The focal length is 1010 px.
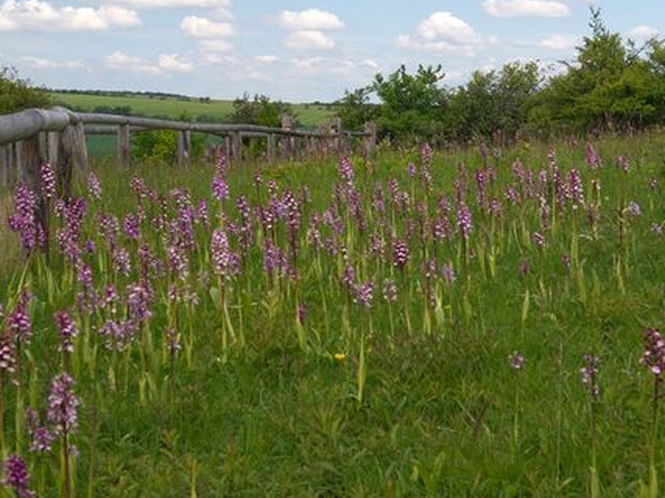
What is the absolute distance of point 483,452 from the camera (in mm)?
3496

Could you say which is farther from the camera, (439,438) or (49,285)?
(49,285)

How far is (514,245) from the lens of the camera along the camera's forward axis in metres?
6.60

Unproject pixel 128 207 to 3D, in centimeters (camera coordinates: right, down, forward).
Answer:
(-181, -38, 925)

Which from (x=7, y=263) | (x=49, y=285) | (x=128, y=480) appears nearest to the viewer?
(x=128, y=480)

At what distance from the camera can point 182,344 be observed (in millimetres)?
4861

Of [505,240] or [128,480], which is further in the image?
[505,240]

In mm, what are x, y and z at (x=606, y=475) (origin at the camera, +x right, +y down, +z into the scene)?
(907, 747, 3320)

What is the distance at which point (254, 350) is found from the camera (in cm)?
473

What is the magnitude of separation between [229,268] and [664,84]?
115ft

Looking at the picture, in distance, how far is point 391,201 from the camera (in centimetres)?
754

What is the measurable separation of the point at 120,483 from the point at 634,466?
171cm

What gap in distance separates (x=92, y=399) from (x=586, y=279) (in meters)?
2.87

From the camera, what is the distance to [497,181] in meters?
8.35

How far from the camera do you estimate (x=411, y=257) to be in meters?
6.18

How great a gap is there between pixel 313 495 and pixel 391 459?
356 millimetres

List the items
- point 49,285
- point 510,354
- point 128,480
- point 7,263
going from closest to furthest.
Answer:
point 128,480 → point 510,354 → point 49,285 → point 7,263

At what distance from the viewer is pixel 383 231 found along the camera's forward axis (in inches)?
249

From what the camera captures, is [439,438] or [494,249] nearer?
[439,438]

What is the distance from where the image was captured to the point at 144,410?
13.5ft

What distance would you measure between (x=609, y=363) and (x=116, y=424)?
204 cm

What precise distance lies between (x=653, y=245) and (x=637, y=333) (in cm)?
175

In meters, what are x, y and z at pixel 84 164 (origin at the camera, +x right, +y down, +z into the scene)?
(-2.58, -0.90, 10.86)
